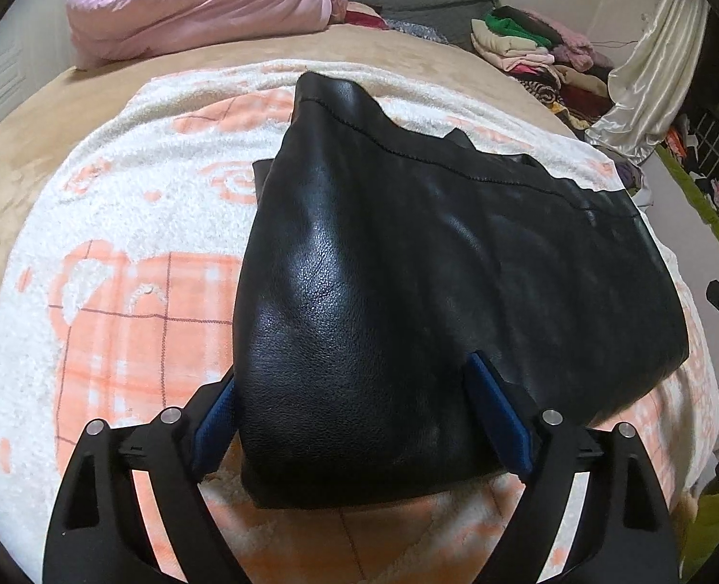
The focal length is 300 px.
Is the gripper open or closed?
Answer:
It is open.
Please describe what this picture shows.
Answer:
A black leather item lies on a white and orange patterned towel or blanket in front of a gripper, with a pink bundle and piles of folded fabric in the background.
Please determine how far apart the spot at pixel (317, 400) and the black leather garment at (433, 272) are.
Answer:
8.1 cm
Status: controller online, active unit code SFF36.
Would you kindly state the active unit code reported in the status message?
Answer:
The active unit code is SFF36.
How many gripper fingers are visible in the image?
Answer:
There are two gripper fingers visible.
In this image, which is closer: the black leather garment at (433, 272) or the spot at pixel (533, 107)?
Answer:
The black leather garment at (433, 272)
